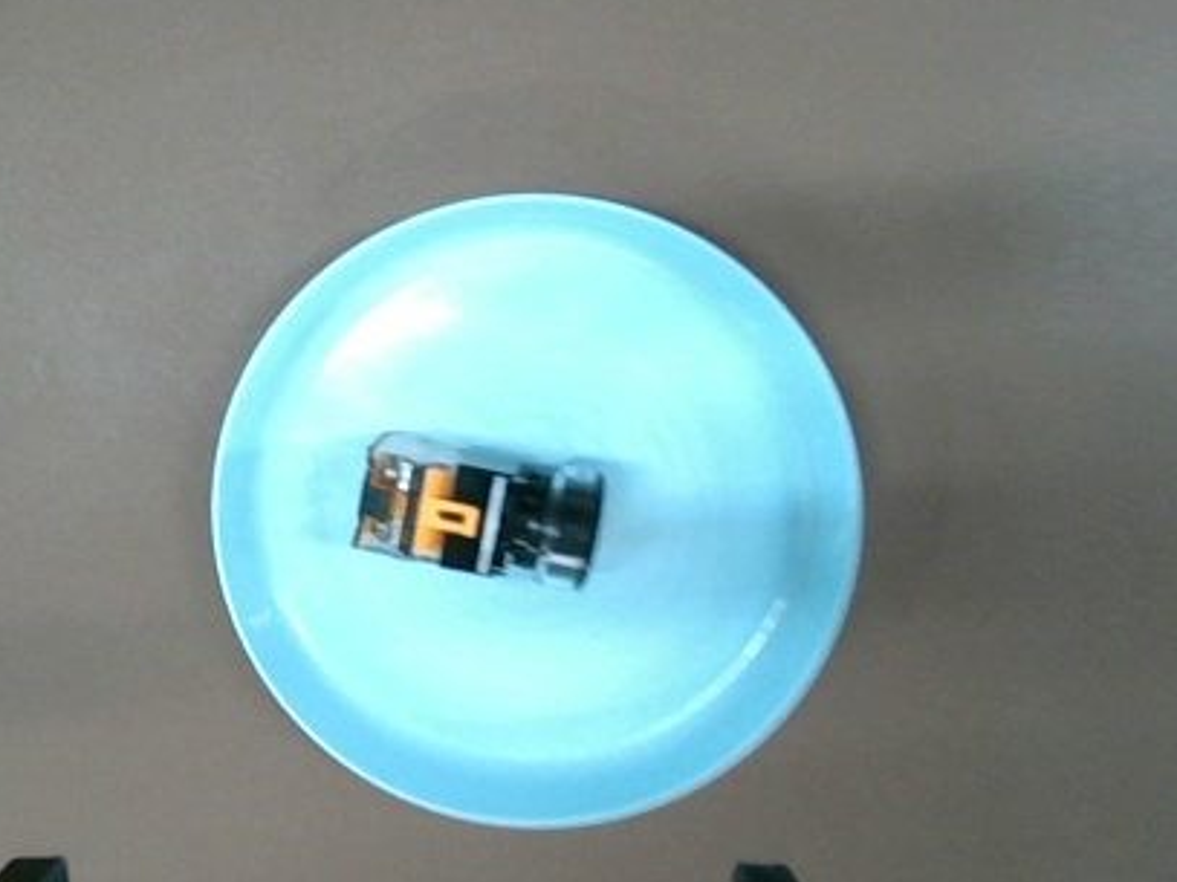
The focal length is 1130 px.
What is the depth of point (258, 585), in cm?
33.4
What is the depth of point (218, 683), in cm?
35.6
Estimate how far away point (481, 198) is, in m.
0.322
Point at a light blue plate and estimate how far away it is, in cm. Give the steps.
Pixel: (550, 328)
Edges: (215, 510), (860, 510)
Size in the image = 860 - 215 = 645 px
Real size ≈ 18.4 cm
Distance from the camera = focal length * real size / size in the image = 1130 * 18.4 / 645 = 32.2 cm
